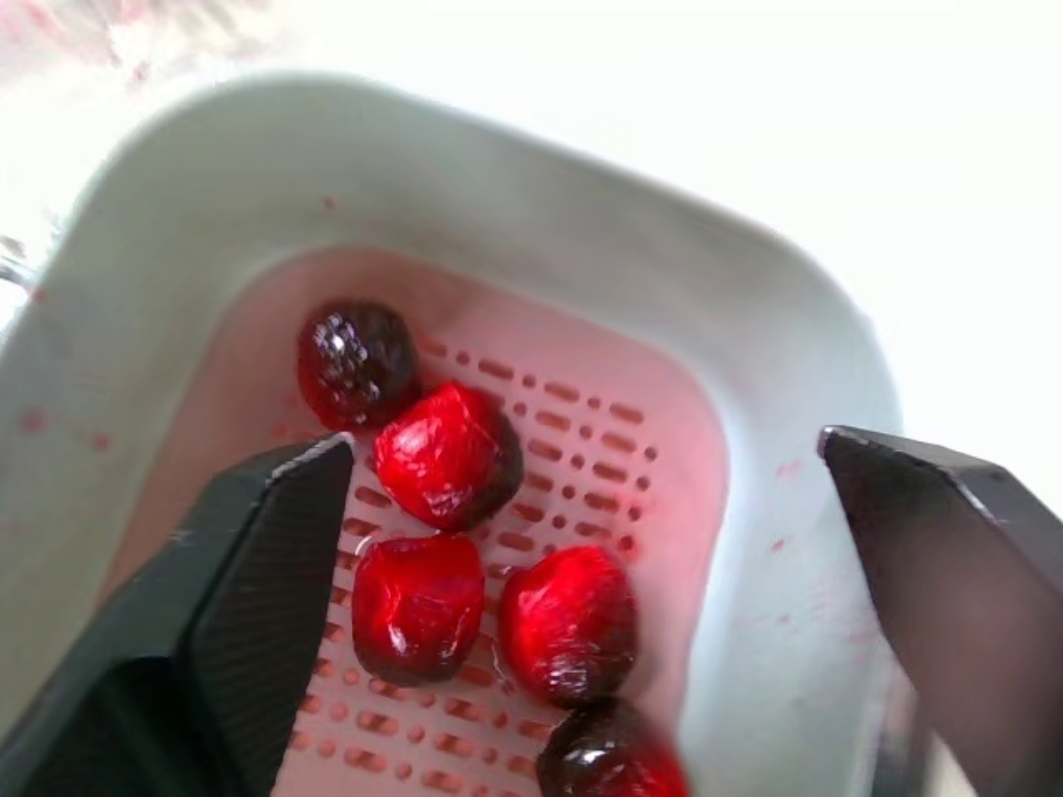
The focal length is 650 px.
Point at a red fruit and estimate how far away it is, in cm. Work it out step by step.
Position in the image: (449, 455)
Opposite edges: (398, 502), (505, 420)
Apparent size = sqrt((505 - 398)^2 + (502 - 420)^2) = 135 px
Actual size ≈ 2.8 cm
Distance from the camera = focal length * actual size / apparent size = 650 * 2.8 / 135 = 13.5 cm
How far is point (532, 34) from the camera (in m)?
0.184
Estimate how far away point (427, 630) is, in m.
0.123
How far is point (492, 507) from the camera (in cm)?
13.8
